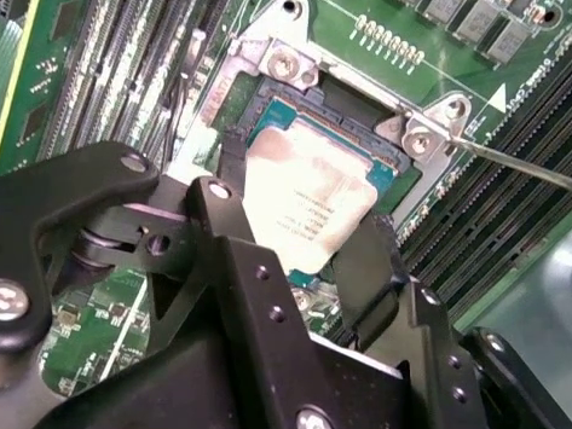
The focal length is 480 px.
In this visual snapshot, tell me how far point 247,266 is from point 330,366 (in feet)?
0.075

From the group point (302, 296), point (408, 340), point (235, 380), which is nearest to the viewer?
point (235, 380)

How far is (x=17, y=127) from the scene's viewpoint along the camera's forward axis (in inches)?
4.67

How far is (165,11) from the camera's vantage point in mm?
129

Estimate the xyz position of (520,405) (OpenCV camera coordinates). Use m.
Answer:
(0.048, 0.039, 0.099)

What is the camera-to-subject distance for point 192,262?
0.108m

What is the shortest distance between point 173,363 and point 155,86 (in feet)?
0.309

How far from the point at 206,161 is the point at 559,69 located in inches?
4.15

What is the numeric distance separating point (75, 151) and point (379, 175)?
0.090 metres

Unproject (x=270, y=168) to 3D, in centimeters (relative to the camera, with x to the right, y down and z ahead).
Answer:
(-0.5, -1.3, 14.1)

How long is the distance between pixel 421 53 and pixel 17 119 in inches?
4.26

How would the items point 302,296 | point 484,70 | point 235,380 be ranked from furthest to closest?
point 302,296 > point 484,70 > point 235,380

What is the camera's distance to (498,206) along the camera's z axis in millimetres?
161

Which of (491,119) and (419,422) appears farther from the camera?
(491,119)

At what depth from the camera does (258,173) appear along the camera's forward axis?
0.464 ft

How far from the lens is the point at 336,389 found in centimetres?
7.9

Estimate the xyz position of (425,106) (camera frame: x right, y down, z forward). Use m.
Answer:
(0.041, -0.032, 0.145)

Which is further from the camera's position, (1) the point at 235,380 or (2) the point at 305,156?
(2) the point at 305,156

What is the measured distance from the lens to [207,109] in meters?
0.142

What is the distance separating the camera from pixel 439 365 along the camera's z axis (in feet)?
0.295

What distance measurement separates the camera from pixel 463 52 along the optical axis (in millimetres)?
137

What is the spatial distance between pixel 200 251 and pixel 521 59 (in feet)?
0.349
